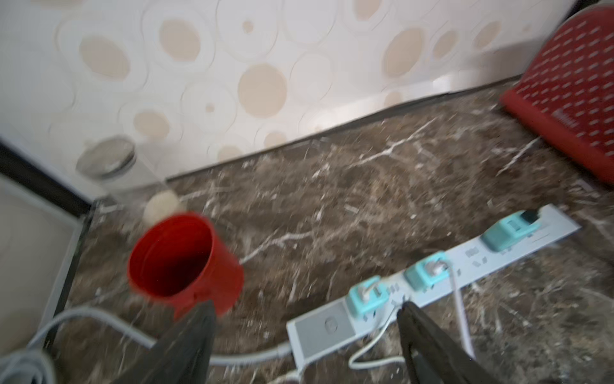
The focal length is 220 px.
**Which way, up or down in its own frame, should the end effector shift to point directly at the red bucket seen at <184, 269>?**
Down

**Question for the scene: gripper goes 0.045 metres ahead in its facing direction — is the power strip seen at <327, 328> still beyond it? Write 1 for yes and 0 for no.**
1

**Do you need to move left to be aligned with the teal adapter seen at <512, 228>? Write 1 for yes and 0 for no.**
0

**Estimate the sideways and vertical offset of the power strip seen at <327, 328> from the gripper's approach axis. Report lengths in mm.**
Right: 27 millimetres, then down: 164 millimetres

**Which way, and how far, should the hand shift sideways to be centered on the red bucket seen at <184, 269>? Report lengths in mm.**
Left: 173 millimetres

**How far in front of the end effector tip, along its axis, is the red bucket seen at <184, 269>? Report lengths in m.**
Roughly 0.167 metres

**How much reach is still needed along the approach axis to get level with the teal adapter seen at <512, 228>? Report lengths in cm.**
Roughly 15.3 centimetres

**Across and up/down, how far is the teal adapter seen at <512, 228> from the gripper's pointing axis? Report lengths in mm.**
Right: 256 millimetres, then down: 68 millimetres

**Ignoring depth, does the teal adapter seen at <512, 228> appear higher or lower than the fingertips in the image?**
Higher

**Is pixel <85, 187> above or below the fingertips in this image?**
Above

